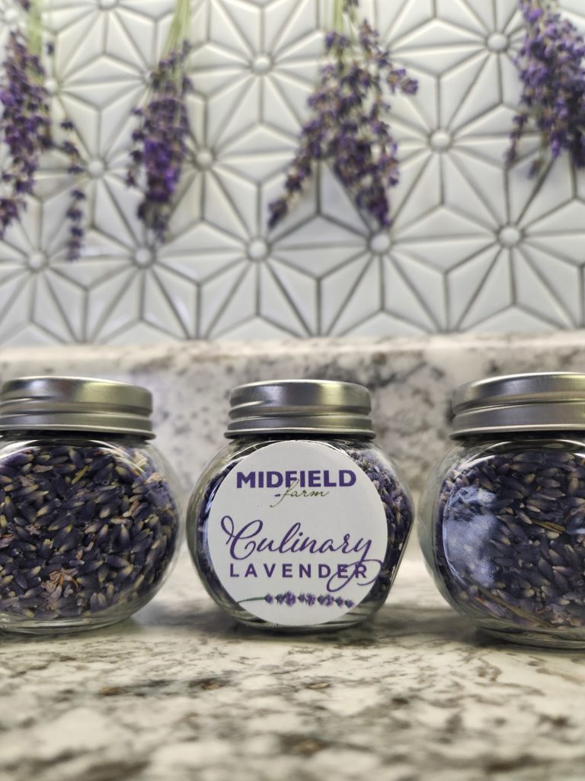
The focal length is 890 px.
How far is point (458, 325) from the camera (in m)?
0.35
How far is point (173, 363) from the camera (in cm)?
35.0
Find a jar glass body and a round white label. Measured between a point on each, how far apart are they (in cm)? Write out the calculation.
Jar glass body: pixel (391, 522), depth ~ 24.4 cm
Round white label: pixel (296, 533), depth ~ 23.7 cm
Offset across the image ~ 2.6 cm
Depth offset = 24.4 - 23.7 = 0.7 cm
Total distance = sqrt(offset across the image**2 + depth offset**2) = sqrt(2.6**2 + 0.7**2) = 2.7 cm
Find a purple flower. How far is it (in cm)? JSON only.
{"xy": [162, 139], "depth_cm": 37.1}
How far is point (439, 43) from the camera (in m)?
0.37
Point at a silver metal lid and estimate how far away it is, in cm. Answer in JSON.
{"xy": [300, 408], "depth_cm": 24.3}
